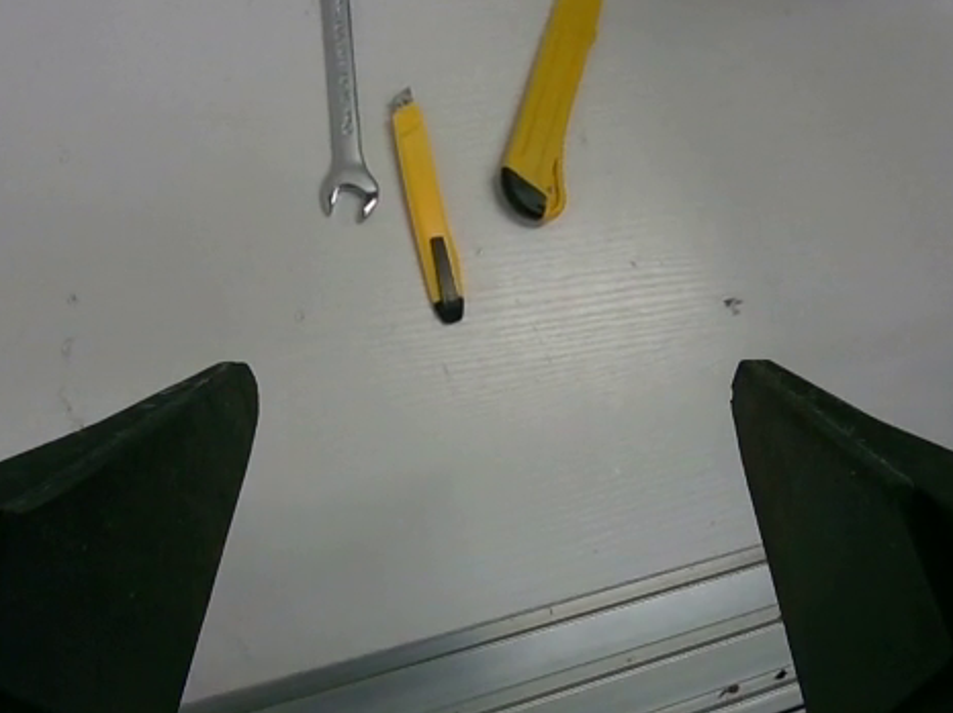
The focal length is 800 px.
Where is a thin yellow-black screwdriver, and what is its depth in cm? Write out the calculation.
Position in the image: (426, 207)
Edges: (398, 98), (454, 320)
Apparent size = √((454 − 398)² + (320 − 98)²) = 229 px
True size ≈ 10.5 cm
Distance from the camera = focal length × true size ÷ apparent size = 800 × 10.5 ÷ 229 = 36.7 cm
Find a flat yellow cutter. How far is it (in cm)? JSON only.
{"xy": [549, 105], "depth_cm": 37.6}
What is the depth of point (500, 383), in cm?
35.9
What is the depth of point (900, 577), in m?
0.084
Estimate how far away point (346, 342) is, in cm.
34.6
